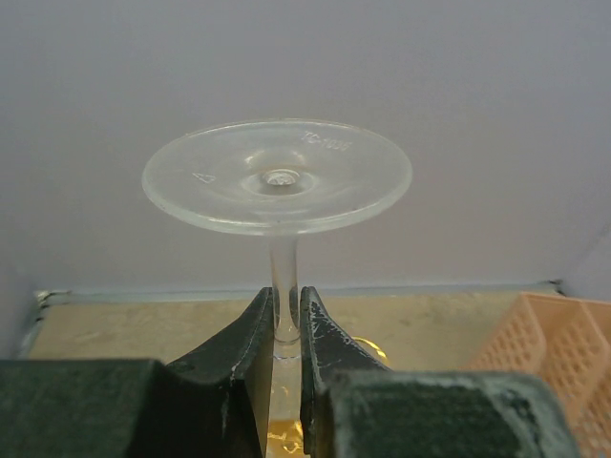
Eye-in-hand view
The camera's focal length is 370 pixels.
What's the distance to the point at 485,350 from the camera position, in mm? Return JSON.
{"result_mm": 570}
What's the distance to the point at 563,103 from the camera position, in mm? Return JSON.
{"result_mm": 583}
What's the distance to the point at 571,274 from the camera position, in mm? Return JSON.
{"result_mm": 899}
What's the distance to the point at 217,71 from the camera position, in mm? Return JSON.
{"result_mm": 497}
